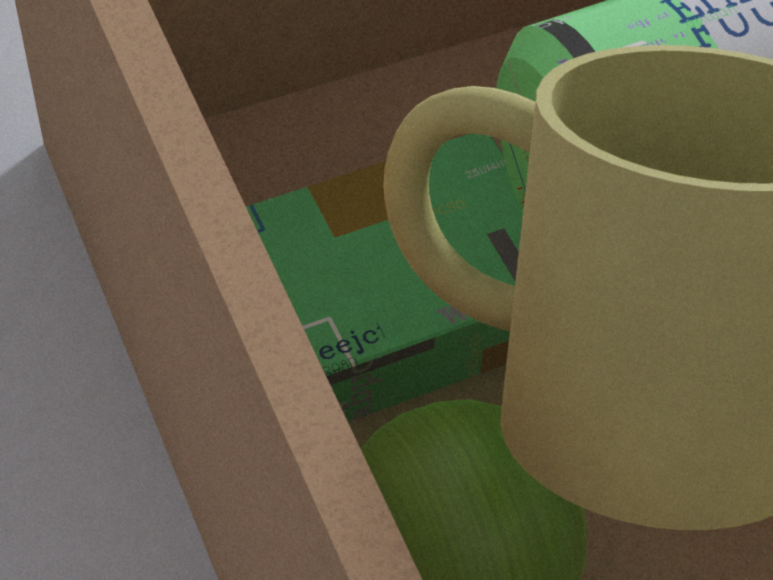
- How far do you reckon the point at (747, 414) is from the mug at pixel (624, 277) (cm)? A rough figure will do. Format: JSON
- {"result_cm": 4}
- Can you tell if the mug at pixel (624, 277) is more than 60 centimeters away from the camera? Format: JSON
- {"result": false}
- Depth estimate for the point at (378, 377), please. Give it in cm. A rough figure will do. Format: JSON
- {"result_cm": 50}
- Along the viewing direction, how far away is the point at (356, 303) (cm)? A rough figure will do. Format: JSON
- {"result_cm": 50}
- Pick the farther one: the point at (747, 414) or the point at (379, 301). Format: JSON
- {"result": "point at (379, 301)"}
- Depth of the point at (646, 523) from the viewer (cm)? A rough figure will do. Format: JSON
- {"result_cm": 36}
- At what distance from the camera does the point at (586, 66) appear (cm)? A rough figure will do. Format: JSON
- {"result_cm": 37}
